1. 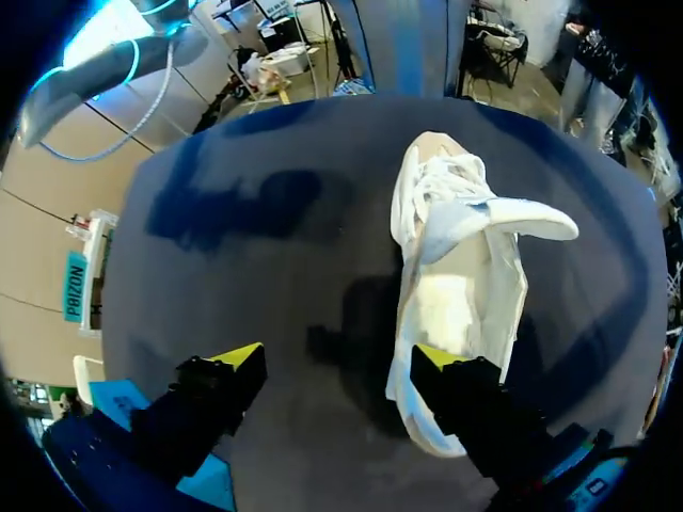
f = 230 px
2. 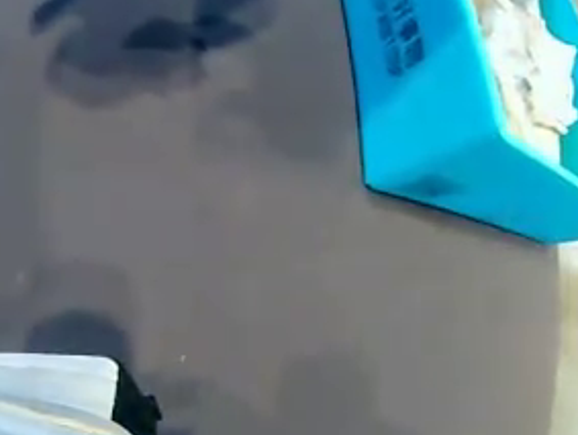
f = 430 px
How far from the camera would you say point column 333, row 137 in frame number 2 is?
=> 35.5 centimeters.
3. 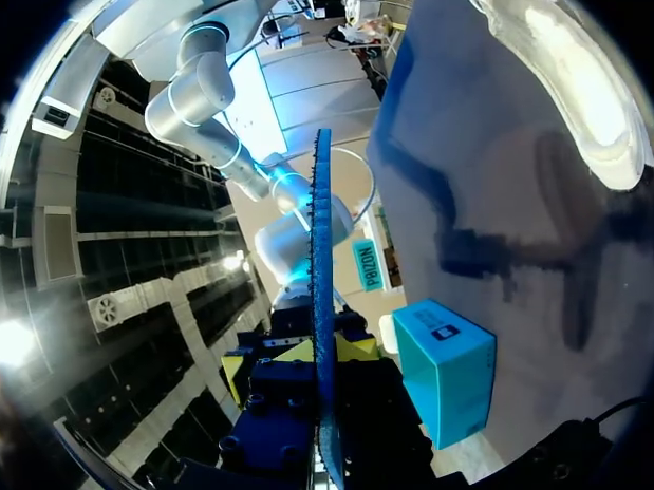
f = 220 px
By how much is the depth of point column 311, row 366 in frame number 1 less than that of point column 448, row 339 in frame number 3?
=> 15.9 centimeters.
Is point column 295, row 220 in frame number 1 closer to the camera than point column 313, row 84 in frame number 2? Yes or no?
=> Yes.
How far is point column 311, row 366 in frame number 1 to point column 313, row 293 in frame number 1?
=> 8.2 centimeters.
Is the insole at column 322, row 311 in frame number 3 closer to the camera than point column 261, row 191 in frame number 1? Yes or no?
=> Yes.
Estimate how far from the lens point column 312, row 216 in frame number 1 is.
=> 26.8 centimeters.
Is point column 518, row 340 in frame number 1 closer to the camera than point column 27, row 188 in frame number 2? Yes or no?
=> Yes.
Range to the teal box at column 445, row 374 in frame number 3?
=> 31.6 centimeters.
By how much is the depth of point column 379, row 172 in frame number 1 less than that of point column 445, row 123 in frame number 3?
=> 7.2 centimeters.
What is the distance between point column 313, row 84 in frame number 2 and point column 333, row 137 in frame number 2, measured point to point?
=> 5.0 centimeters.
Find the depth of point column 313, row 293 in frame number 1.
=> 24.7 centimeters.
